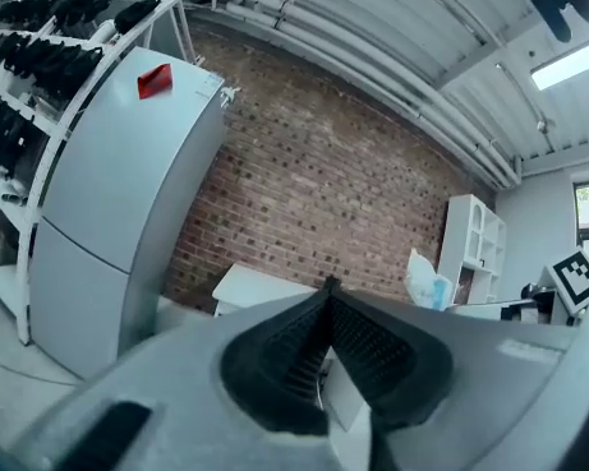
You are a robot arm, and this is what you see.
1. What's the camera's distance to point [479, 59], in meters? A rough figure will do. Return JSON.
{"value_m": 0.74}
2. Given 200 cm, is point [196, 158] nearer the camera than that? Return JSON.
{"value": true}
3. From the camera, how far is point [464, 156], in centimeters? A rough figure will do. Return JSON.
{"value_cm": 170}
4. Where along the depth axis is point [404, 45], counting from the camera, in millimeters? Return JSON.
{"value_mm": 1072}
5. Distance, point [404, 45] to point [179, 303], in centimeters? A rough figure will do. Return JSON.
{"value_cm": 282}
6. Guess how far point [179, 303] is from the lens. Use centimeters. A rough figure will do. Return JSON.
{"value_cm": 126}
